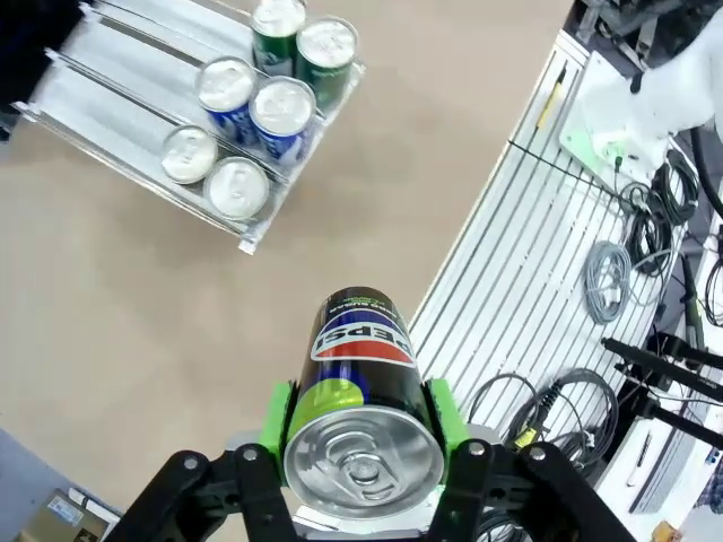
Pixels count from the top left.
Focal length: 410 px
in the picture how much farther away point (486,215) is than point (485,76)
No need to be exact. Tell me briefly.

That's about 15 cm.

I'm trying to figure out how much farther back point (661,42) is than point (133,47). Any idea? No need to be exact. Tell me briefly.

About 106 cm.

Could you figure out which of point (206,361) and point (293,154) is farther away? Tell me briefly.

Point (206,361) sits farther back.

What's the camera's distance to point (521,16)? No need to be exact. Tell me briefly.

About 48 cm.

